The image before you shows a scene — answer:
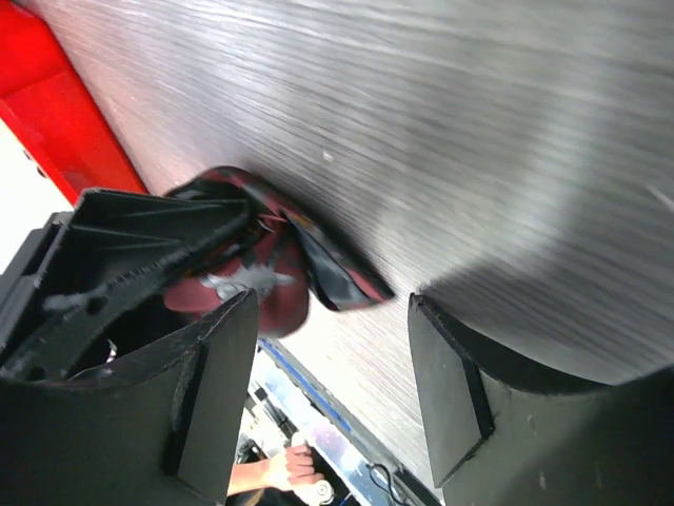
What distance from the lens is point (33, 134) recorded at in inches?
14.95

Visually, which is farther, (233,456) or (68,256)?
(68,256)

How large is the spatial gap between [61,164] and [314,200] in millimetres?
367

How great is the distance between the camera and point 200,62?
16.8cm

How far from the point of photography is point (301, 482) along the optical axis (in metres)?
0.864

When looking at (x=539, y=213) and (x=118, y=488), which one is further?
(x=539, y=213)

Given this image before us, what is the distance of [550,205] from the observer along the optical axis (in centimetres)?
8.4

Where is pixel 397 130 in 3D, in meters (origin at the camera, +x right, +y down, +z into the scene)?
(0.015, -0.031, 0.105)

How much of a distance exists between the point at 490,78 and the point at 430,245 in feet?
0.184

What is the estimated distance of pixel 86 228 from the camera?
18.8 cm

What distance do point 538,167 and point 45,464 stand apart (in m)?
0.091

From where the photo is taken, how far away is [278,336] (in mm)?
205

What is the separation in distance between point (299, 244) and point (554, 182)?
124 millimetres

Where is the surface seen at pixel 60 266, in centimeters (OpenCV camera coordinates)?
(-11.9, 0.6, 17.5)

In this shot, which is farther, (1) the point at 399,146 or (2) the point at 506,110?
(1) the point at 399,146

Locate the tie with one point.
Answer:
(276,300)

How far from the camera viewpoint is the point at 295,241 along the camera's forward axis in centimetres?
18.6

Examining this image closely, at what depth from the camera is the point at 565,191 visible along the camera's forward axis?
0.079 meters
